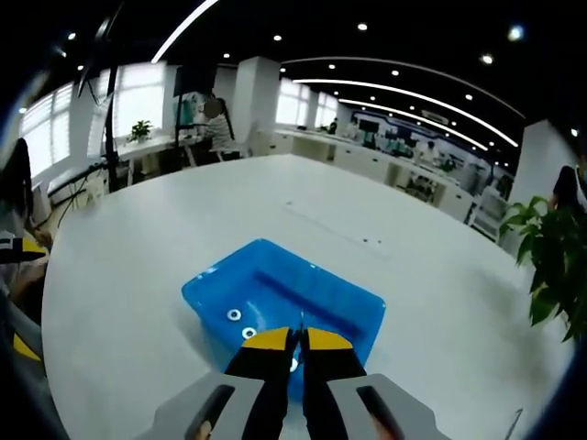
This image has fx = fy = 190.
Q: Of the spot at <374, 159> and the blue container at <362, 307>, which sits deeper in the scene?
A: the spot at <374, 159>
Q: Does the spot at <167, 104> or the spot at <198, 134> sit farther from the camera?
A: the spot at <167, 104>
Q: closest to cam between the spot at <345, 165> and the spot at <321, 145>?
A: the spot at <345, 165>
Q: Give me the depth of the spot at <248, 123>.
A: ~3.56 m
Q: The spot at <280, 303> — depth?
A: ~0.22 m
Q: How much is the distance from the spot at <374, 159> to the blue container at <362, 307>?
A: ~2.49 m
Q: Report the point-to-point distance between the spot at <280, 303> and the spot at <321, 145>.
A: ~3.78 m
